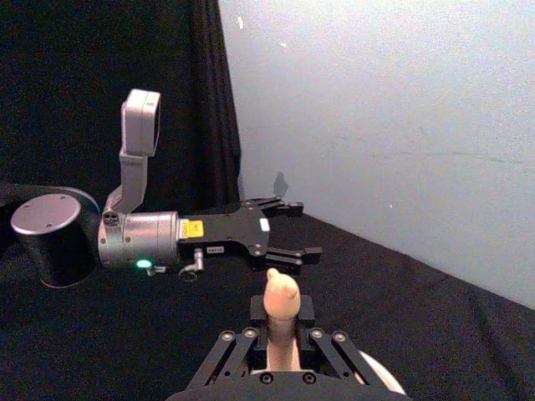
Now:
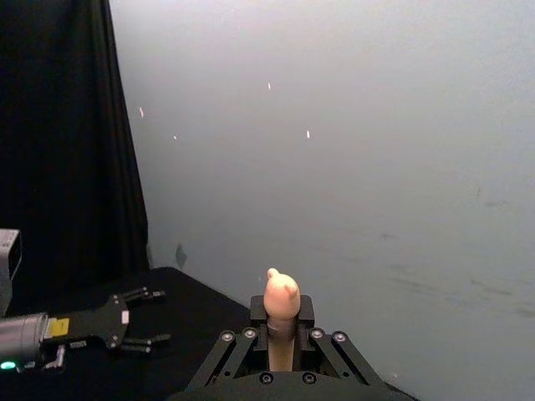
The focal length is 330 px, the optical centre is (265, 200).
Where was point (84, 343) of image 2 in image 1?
[222, 250]
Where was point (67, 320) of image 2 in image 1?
[200, 222]
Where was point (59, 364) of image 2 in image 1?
[199, 268]
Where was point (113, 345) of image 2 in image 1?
[257, 253]
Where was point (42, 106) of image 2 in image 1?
[138, 17]
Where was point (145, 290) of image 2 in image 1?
[278, 199]
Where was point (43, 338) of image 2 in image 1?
[178, 238]
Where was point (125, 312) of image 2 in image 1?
[264, 220]
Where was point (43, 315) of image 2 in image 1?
[175, 213]
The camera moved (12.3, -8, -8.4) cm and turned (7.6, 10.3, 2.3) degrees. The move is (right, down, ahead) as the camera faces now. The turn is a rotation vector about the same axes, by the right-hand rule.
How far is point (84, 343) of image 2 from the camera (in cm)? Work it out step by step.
In image 1: (222, 250)
Lens distortion: small
Without the rotation = (222, 250) rotated by (-7.6, -10.3, -2.3) degrees = (160, 302)
Disparity in x = 160 - 84 = 76 px
Pixels from centre = 160 - 265 = -105 px
Depth = (focal length × move right - pixels from centre × move ahead) / disparity = (330 × 12.3 - (-105) × (-8.4)) / 76 = (4059 - 882) / 76 = 3177 / 76 = 41.8 cm
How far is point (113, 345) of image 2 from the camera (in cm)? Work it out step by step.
In image 1: (257, 253)
Lens distortion: small
Without the rotation = (257, 253) rotated by (-7.6, -10.3, -2.3) degrees = (199, 302)
Disparity in x = 199 - 113 = 86 px
Pixels from centre = 199 - 265 = -66 px
Depth = (focal length × move right - pixels from centre × move ahead) / disparity = (330 × 12.3 - (-66) × (-8.4)) / 86 = (4059 - 554.4) / 86 = 3504.6 / 86 = 40.8 cm
